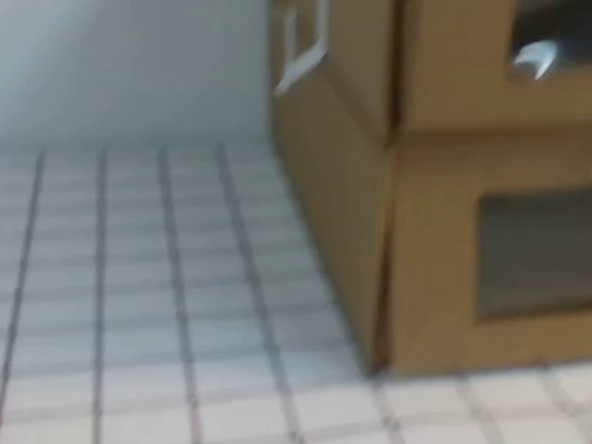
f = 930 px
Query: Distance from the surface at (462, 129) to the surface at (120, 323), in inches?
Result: Around 9 inches, point to point.
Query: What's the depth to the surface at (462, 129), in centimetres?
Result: Close to 42 centimetres.
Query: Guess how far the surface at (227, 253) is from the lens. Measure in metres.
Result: Close to 0.59 metres.
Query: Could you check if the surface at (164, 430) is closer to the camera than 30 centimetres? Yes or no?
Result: No.
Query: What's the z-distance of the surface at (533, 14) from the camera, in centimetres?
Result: 40 centimetres.
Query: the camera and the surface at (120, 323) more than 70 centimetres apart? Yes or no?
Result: No.
